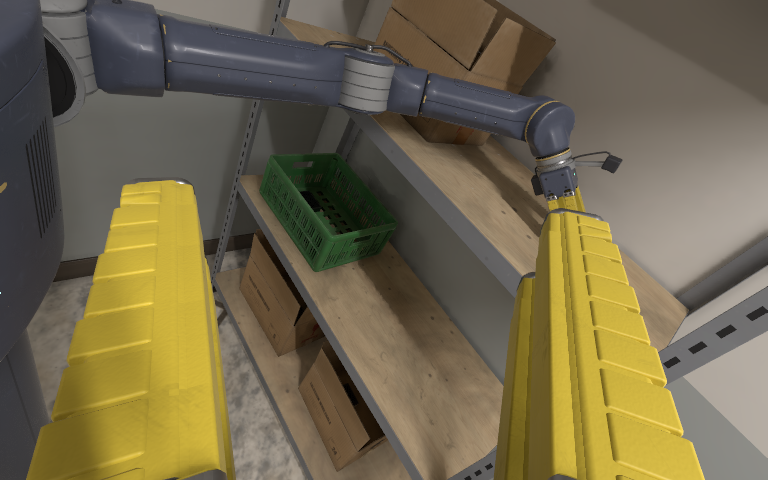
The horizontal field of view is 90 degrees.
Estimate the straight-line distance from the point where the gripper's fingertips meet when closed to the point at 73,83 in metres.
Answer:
0.481

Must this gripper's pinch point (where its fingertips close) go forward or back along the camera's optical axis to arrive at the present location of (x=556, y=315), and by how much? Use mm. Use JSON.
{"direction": "back", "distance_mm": 56}

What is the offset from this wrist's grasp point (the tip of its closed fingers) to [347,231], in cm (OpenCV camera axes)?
(-13.3, -3.3, 129.4)

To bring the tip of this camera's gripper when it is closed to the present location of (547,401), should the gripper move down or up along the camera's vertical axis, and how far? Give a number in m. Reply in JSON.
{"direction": "down", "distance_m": 0.030}

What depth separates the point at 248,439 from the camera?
1.414 metres

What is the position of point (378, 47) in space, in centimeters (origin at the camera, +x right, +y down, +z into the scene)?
(-1.0, -33.5, 66.5)

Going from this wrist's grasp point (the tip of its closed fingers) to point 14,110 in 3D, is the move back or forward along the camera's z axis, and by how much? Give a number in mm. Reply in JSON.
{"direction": "forward", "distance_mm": 163}

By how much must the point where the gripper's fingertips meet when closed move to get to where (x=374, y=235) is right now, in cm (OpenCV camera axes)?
(-2.7, -1.6, 112.1)

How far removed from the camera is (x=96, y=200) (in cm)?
137.6

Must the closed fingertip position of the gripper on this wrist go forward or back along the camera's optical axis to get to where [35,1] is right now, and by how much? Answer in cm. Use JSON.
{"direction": "forward", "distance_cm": 19.6}

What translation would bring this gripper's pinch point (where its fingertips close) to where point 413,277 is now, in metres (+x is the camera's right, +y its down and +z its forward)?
(0.114, 0.138, 1.271)

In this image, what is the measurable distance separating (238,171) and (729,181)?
1.368m

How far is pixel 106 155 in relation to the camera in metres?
1.280

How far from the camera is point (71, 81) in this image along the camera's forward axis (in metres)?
0.428

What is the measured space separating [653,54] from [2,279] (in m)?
1.156

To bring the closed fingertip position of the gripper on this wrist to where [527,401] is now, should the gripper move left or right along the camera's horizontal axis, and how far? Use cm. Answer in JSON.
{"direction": "right", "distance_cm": 4.4}

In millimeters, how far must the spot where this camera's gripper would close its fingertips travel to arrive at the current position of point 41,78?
401

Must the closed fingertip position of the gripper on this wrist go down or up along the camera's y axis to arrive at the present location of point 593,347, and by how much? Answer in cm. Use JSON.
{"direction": "down", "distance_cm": 2.2}

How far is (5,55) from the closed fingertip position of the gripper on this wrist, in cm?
34.0

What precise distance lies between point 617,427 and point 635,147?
1023mm
